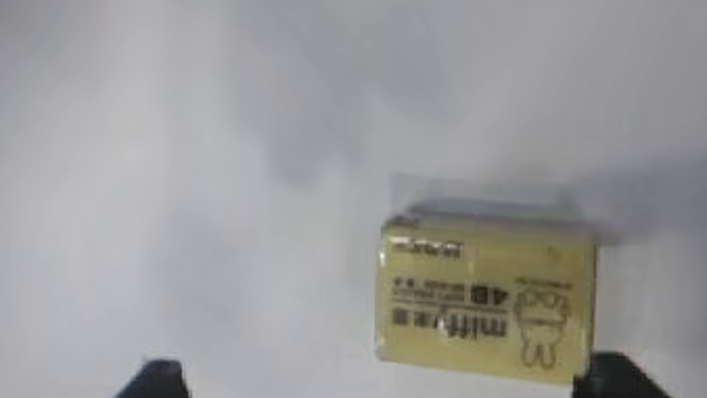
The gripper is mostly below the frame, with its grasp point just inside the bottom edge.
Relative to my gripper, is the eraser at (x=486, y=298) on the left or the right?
I'd say right.
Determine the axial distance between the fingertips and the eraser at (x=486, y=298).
Close to 16 millimetres.
